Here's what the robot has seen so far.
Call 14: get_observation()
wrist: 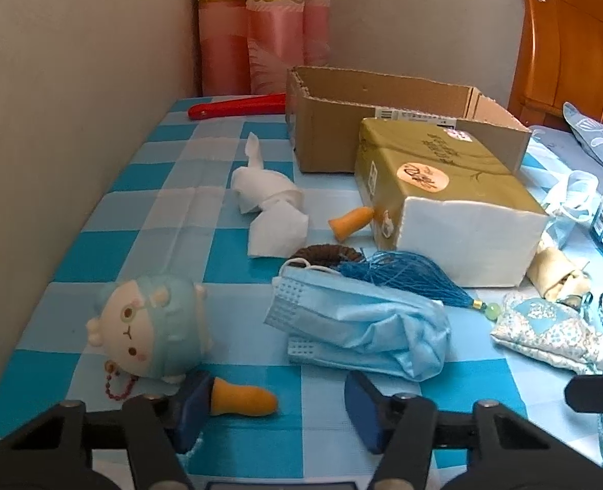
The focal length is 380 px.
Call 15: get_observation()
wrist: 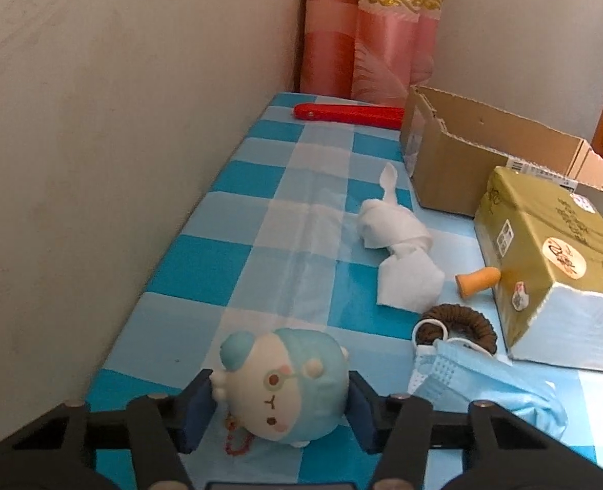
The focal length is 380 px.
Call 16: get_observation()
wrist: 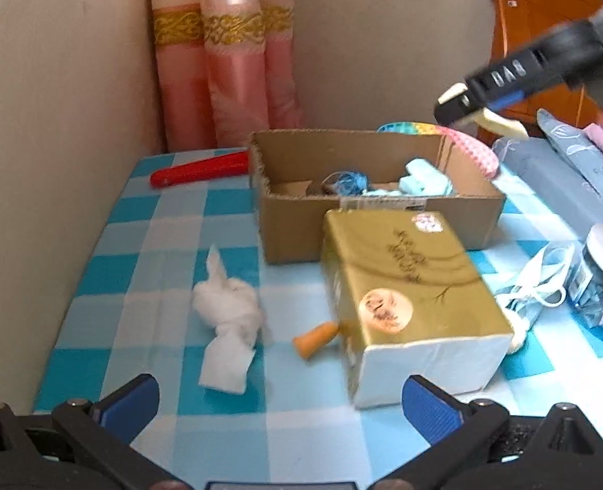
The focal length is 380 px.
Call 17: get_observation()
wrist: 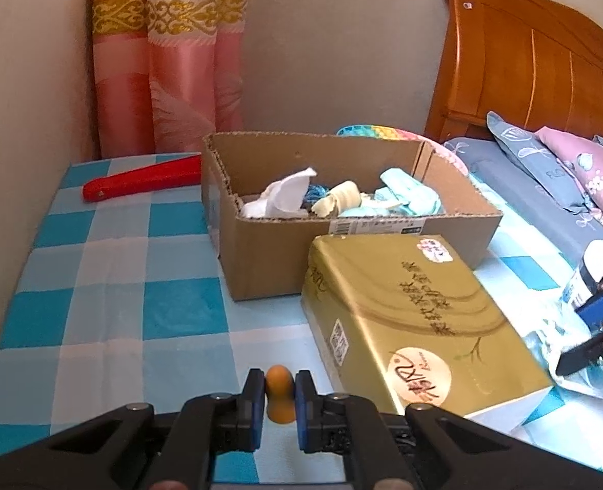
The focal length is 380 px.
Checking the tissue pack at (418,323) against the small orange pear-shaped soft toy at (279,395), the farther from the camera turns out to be the tissue pack.
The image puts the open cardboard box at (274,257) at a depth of 23.6 cm.
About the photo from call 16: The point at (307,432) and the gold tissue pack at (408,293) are 9.9 cm apart.
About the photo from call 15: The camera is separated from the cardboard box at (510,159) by 25.8 cm.
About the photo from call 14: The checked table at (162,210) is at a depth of 27.6 cm.
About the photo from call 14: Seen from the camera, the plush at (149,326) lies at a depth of 13.6 cm.
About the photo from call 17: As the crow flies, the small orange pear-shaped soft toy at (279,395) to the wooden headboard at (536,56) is 145.7 cm.
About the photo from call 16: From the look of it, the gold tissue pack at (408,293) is 21.2 cm from the camera.
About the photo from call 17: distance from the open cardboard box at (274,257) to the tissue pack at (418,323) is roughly 10.0 cm
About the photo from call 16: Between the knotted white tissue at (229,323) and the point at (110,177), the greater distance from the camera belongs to the point at (110,177).
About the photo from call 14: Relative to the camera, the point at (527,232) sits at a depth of 19.6 cm.
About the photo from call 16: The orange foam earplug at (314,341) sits 24.0 cm from the camera.
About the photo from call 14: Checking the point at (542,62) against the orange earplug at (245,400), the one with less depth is the orange earplug at (245,400).
